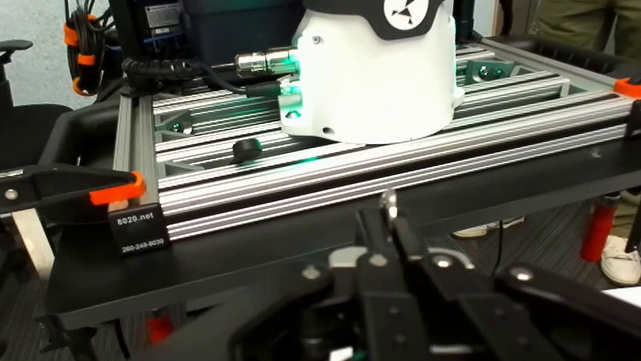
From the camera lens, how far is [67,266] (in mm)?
350

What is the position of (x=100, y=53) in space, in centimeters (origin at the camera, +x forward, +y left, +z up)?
(80.5, 37.7, 21.7)

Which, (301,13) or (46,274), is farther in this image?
(301,13)

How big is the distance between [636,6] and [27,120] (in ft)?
5.675

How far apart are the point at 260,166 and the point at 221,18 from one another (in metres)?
0.236

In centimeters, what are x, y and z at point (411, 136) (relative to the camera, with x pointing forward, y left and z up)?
(41.3, -7.6, 3.7)

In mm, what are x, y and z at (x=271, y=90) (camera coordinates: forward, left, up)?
(452, 47, 85)

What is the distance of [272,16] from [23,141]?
1126 millimetres

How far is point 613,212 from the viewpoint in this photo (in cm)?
53.4

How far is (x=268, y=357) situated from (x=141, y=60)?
18.53 inches

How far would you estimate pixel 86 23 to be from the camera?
778 mm

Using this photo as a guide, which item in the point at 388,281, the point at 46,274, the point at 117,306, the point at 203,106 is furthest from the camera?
the point at 203,106

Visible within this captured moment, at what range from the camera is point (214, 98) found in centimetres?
54.5

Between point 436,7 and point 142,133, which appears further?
point 142,133

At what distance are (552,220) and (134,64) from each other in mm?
1700

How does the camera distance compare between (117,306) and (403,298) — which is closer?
(403,298)

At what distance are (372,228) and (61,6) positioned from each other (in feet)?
6.702

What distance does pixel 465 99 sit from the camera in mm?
494

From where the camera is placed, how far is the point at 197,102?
54.2cm

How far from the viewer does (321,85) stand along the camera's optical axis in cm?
41.2

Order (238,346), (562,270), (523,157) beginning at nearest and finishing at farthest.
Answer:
(238,346), (523,157), (562,270)

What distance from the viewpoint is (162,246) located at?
365mm

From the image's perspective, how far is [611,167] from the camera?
1.417 feet
